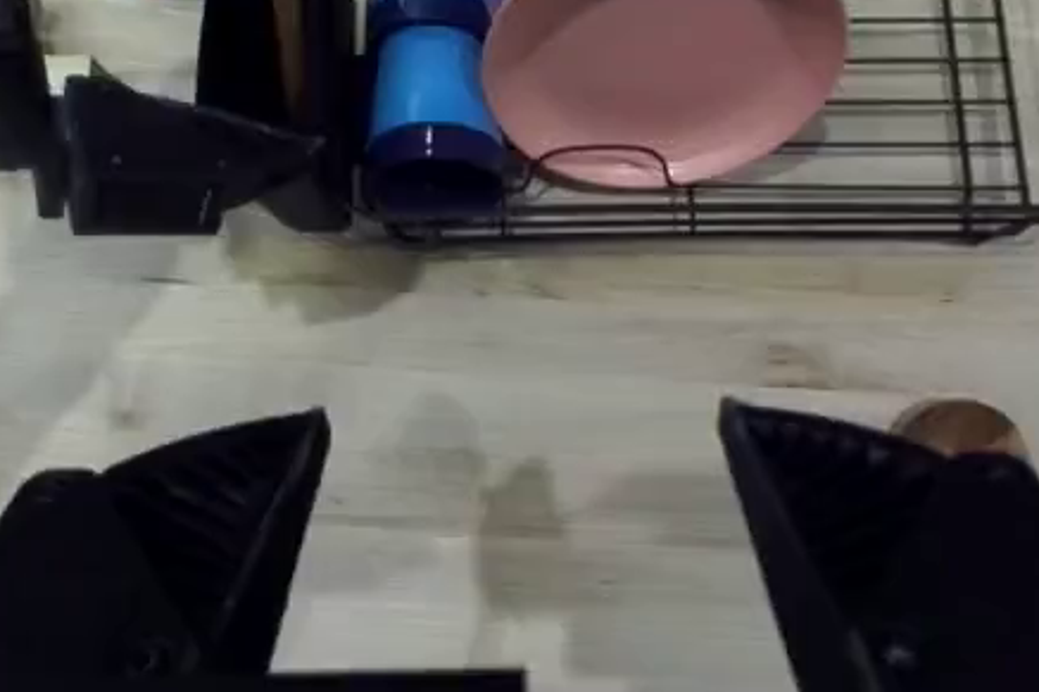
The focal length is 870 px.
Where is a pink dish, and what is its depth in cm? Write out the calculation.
Location: (669, 34)
Edge pixels: (483, 59), (842, 59)
Size in pixels = 842 - 483 = 359 px
True size ≈ 17.4 cm
Distance = focal length · true size / size in pixels = 870 · 17.4 / 359 = 42.2 cm
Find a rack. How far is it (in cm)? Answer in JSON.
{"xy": [937, 155], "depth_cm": 52.4}
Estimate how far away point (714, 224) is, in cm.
51.6
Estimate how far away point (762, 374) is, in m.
0.496
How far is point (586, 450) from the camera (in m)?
0.489
